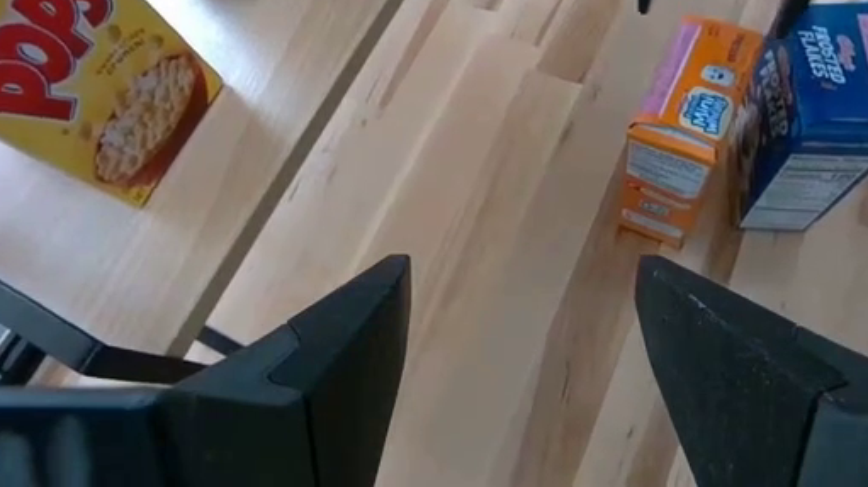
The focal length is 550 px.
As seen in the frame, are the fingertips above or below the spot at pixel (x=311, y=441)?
Above.
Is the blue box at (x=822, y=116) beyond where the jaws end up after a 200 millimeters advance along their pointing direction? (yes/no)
No.
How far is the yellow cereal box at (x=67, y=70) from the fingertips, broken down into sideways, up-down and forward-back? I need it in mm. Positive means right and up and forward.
[-161, 27, 103]
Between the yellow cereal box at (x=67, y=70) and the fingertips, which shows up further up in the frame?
The yellow cereal box at (x=67, y=70).
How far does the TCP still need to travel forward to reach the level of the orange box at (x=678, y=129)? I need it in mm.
136
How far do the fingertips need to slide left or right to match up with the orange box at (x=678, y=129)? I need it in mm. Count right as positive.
75
